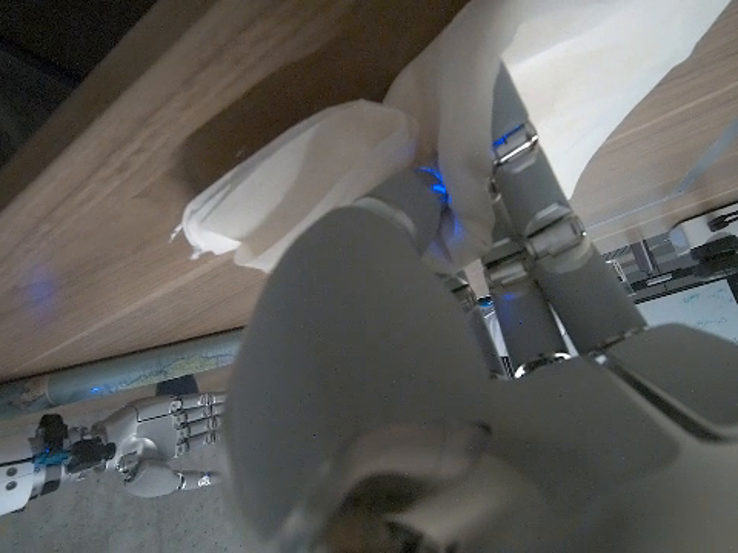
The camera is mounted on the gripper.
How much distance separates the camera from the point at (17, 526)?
73.6 cm

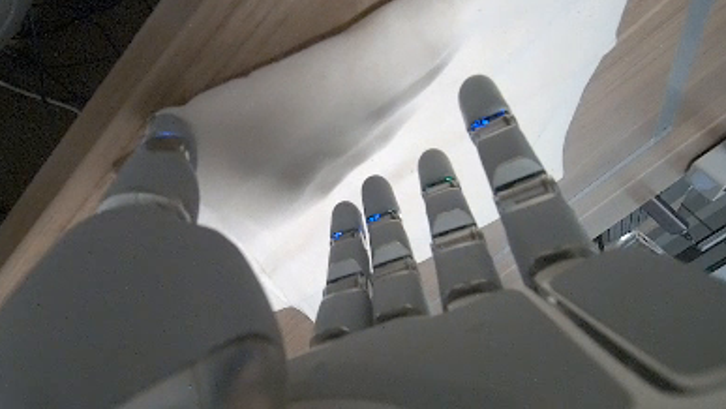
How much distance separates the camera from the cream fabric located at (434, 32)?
17.3 cm

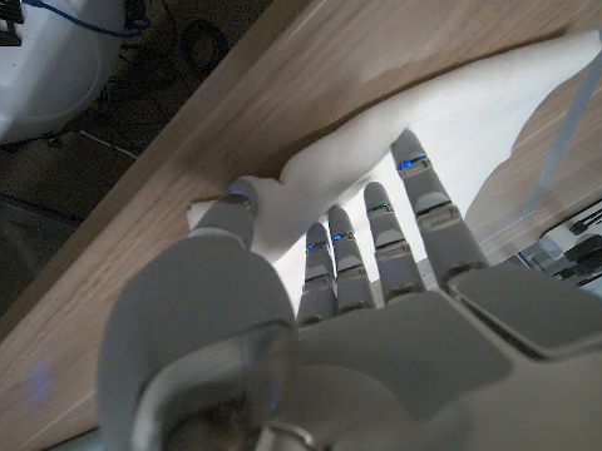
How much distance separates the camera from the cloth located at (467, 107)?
16.5 cm

